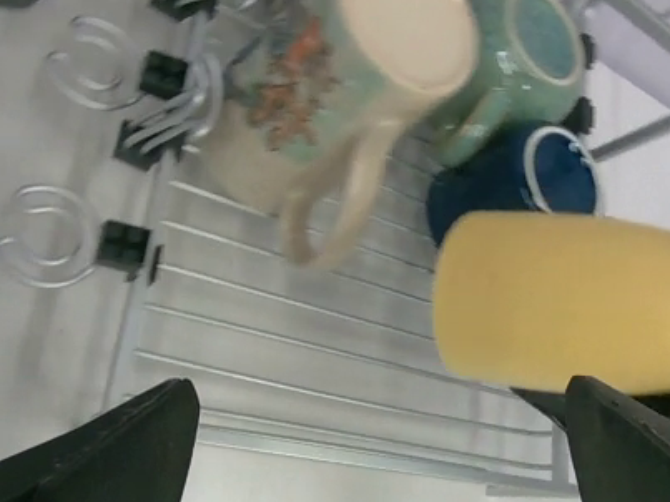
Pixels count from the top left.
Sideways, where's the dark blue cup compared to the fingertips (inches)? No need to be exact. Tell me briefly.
Just about 4 in right.

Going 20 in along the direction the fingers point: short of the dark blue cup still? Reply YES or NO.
NO.

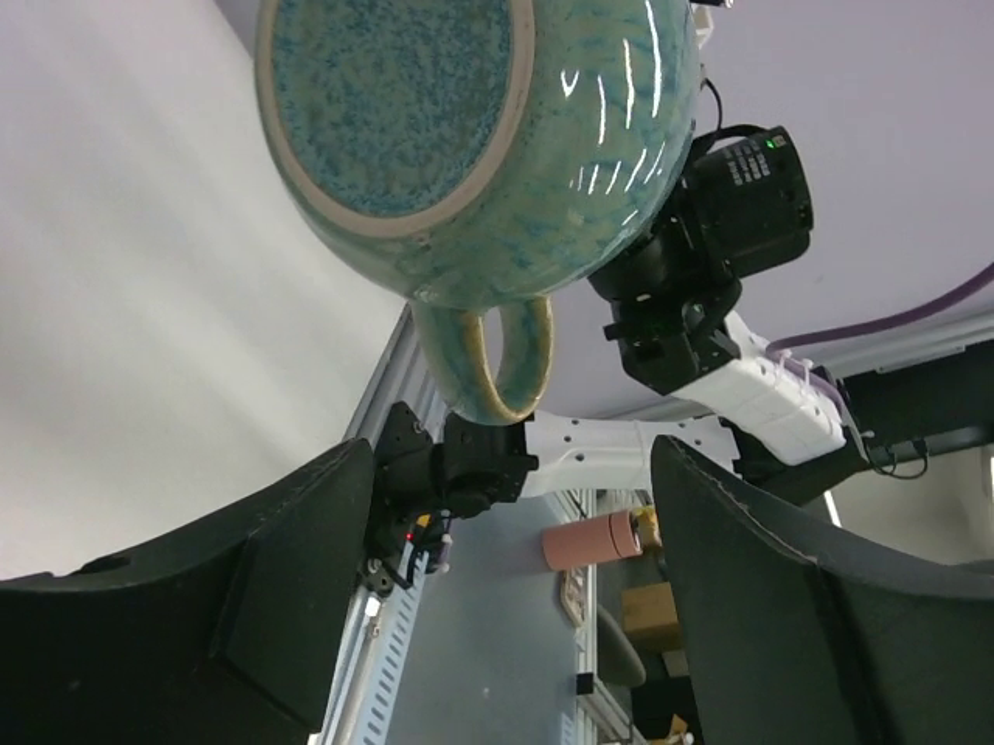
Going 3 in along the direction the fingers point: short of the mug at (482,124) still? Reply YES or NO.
NO.

